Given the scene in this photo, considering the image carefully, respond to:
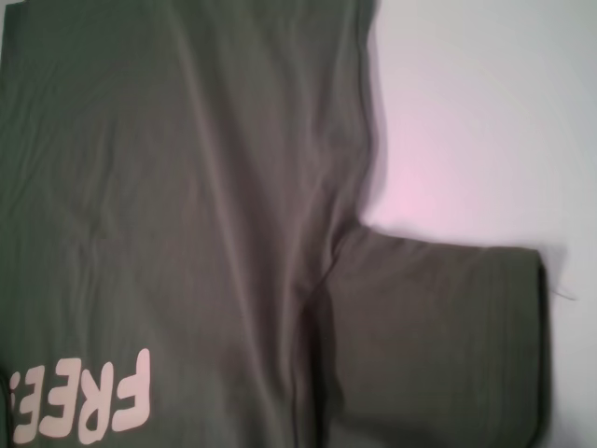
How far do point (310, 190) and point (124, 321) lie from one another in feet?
0.54

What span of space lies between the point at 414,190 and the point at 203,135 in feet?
0.58

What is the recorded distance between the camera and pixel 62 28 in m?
0.62

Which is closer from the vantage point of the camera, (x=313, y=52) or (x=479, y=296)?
(x=479, y=296)

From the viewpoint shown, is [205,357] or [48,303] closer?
[205,357]

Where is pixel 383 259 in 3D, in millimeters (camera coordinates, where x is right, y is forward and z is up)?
(39, 278, -16)

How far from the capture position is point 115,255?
16.48 inches

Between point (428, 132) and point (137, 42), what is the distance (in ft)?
1.06

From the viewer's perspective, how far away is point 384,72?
0.32 metres

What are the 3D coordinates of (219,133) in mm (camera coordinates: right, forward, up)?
(-57, 385, 64)

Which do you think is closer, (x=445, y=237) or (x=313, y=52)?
(x=445, y=237)

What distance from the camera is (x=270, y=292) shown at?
1.018 feet

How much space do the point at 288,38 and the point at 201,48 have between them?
0.09m

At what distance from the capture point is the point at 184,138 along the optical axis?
1.347ft

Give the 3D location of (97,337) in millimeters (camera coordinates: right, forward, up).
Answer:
(-144, 398, -77)

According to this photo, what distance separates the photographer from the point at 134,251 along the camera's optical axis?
0.41m

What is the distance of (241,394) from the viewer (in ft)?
0.98

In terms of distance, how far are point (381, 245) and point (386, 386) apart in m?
0.07

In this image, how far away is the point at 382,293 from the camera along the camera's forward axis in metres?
0.27

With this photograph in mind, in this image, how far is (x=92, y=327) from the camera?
405 millimetres

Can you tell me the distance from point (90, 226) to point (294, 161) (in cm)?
20.6

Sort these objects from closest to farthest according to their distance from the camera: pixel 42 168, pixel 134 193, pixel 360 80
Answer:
pixel 360 80 → pixel 134 193 → pixel 42 168

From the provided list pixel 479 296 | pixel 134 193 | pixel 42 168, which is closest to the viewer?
pixel 479 296
